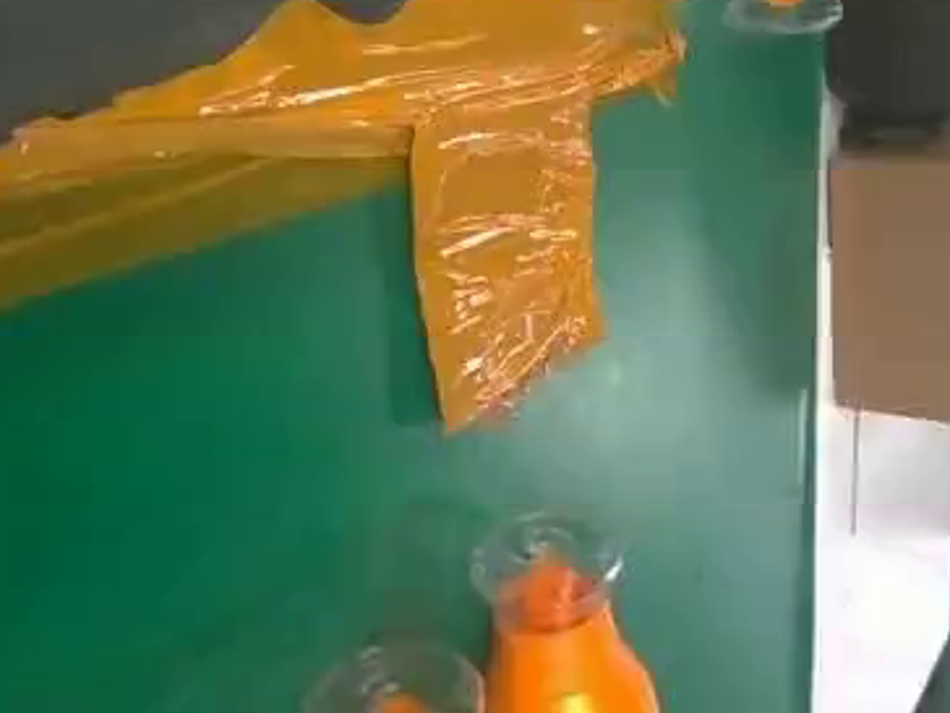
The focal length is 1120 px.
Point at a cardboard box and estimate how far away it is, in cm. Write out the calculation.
Location: (935, 202)
Endpoints: (927, 419), (943, 132)
Size in the image = √((943 − 927)² + (419 − 132)²) = 287 px
True size ≈ 21.2 cm
Depth = focal length × true size ÷ size in the image = 1120 × 21.2 ÷ 287 = 82.7 cm
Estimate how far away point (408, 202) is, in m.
0.41
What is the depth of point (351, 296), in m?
0.39
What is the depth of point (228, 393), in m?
0.34
